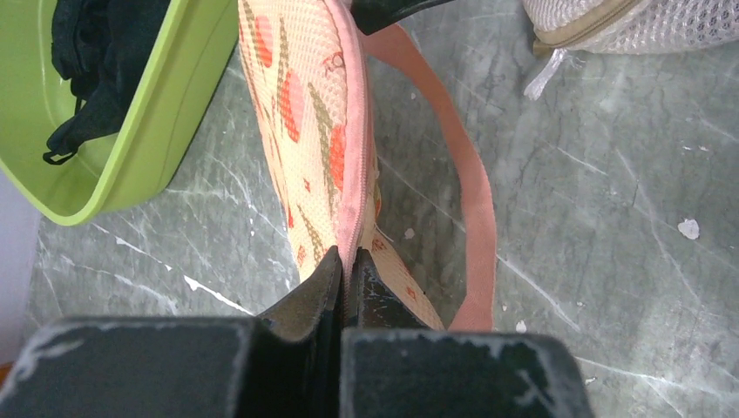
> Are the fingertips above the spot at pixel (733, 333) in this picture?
yes
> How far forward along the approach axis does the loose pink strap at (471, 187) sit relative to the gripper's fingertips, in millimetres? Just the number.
91
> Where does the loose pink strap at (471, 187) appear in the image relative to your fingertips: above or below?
above
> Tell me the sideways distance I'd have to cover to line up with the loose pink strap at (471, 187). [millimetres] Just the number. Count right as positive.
74
